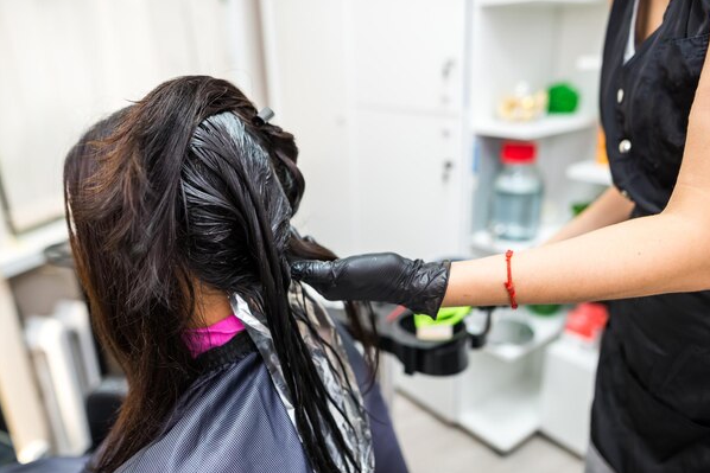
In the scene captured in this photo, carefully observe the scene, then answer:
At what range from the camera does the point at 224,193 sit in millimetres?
664

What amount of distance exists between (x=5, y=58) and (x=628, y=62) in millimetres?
1602

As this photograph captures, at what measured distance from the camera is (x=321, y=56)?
2.03 m

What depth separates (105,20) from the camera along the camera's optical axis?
1726mm

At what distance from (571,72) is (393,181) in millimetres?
709

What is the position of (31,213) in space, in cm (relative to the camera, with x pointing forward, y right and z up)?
(171, -103, 7)

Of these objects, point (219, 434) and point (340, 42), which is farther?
point (340, 42)

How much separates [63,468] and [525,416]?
1.57 metres

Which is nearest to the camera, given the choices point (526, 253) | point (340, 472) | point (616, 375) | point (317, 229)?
point (526, 253)

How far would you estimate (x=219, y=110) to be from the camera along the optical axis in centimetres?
70

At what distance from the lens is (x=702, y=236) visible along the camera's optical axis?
23.8 inches

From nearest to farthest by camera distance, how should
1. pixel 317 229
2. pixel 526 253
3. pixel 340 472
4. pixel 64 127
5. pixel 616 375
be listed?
pixel 526 253 → pixel 340 472 → pixel 616 375 → pixel 64 127 → pixel 317 229

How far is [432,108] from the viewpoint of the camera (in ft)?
5.66

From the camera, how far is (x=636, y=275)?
24.2 inches

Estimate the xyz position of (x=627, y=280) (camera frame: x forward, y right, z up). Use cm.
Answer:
(62, 31, -5)

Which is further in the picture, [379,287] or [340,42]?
[340,42]

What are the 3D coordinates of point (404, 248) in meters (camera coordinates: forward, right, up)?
(2.00, 0.18, -0.04)

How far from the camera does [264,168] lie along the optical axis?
715mm

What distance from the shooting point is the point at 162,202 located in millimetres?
628

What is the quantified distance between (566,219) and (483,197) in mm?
390

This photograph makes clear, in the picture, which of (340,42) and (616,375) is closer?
(616,375)

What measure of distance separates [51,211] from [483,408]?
1.72m

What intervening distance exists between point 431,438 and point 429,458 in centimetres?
11
